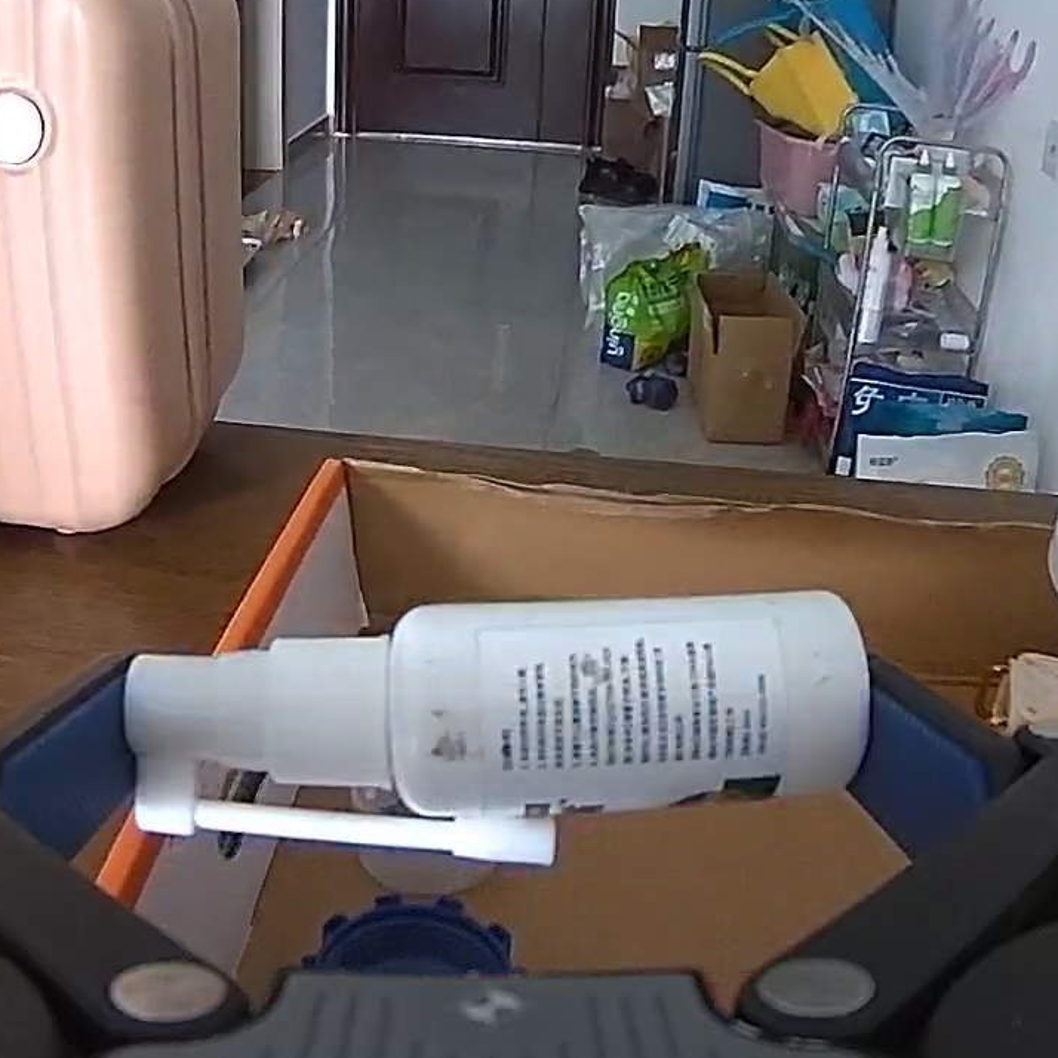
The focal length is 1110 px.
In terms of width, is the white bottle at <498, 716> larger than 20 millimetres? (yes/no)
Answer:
yes
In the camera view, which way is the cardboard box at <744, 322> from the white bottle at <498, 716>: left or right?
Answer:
right
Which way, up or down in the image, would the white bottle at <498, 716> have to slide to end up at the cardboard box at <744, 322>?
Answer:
up
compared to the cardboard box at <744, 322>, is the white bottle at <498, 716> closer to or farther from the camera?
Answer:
closer
